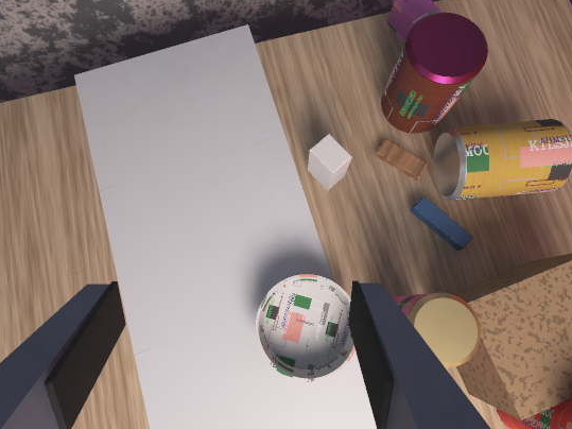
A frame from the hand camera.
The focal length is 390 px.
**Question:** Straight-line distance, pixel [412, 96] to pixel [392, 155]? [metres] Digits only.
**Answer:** 0.072

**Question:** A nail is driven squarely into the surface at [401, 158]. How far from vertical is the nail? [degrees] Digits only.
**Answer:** 1

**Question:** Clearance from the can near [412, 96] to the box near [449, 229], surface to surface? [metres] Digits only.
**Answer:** 0.078

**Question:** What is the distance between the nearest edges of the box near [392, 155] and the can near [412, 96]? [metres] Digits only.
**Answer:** 0.020

